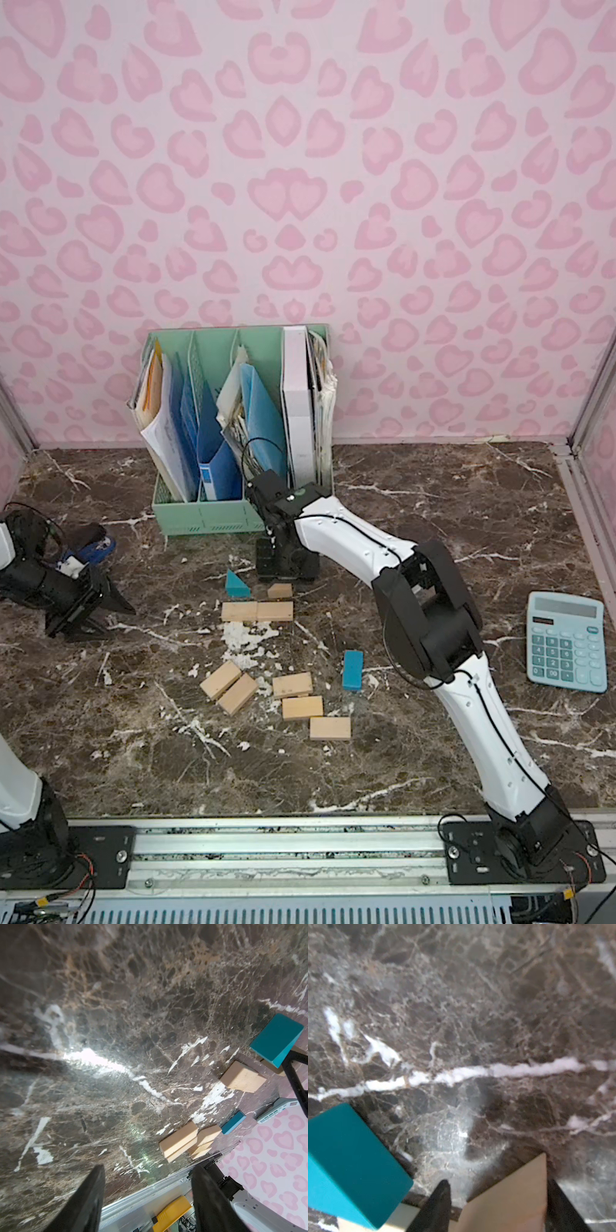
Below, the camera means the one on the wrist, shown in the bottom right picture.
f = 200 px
Input: The tan triangle at (509, 1204) is how far from the camera (m)?
Output: 0.09 metres.
Input: Please report the distance between the lens and the surface at (567, 1180). [m]
Output: 0.09 metres.
Input: From the viewpoint of this shot, is the surface at (356, 1067) under 0.08 metres away?
Output: No.
Input: Which is the far one, the surface at (574, 1118) or the surface at (374, 1094)?
Output: The surface at (374, 1094).
Input: I need to know: is the surface at (406, 1115) nearer the camera than the surface at (570, 952) is?
Output: No.
Input: what is distance of the surface at (502, 1030) to the camera
[m]
Output: 0.09 metres.
